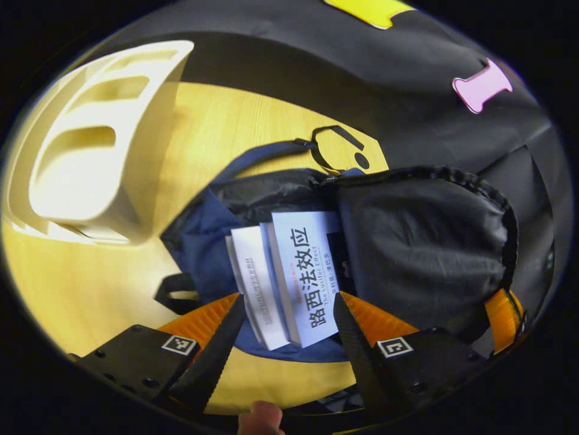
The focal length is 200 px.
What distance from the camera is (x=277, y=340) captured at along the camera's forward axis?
6.65 inches

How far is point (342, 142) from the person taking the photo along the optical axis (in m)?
0.436

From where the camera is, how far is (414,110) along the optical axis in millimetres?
346

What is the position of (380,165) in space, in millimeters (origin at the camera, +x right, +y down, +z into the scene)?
(264, -174, 497)

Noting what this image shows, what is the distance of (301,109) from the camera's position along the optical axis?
0.413 meters

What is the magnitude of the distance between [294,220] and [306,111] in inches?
15.15

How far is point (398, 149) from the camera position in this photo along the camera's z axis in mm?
480

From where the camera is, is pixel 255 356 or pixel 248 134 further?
pixel 248 134

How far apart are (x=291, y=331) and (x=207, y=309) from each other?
0.106 metres

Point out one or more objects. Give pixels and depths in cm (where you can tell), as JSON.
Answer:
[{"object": "blue schoolbag", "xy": [196, 241], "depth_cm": 18.5}, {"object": "white bookshelf", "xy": [87, 157]}, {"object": "wooden table", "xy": [87, 290]}]

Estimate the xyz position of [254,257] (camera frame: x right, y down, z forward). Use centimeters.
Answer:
(-3.4, 4.4, 18.3)

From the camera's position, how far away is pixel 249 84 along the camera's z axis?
320 mm

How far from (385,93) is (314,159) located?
0.876 feet

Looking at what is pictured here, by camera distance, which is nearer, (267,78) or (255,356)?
(255,356)

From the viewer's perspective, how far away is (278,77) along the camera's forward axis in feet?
0.992

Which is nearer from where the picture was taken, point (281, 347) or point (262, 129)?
point (281, 347)

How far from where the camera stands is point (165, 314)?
0.549 feet

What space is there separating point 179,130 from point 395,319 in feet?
1.246
